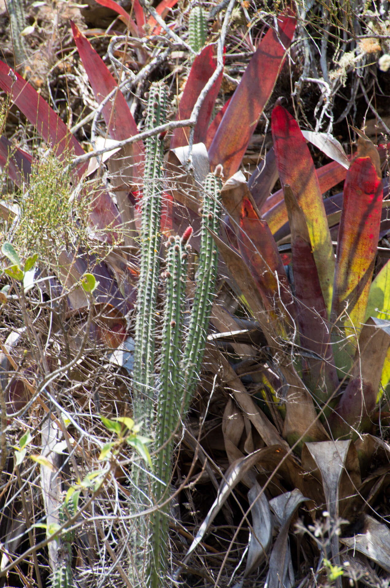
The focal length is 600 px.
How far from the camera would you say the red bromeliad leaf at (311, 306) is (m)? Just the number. 1.147
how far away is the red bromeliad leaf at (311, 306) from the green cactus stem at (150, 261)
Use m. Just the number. 0.321
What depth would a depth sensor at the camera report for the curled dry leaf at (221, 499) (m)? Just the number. 1.052
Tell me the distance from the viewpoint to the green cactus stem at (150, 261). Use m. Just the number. 1.093
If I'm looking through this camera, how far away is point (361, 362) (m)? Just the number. 1.076
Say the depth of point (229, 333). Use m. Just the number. 1.179
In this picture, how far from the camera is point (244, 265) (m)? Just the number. 1.122
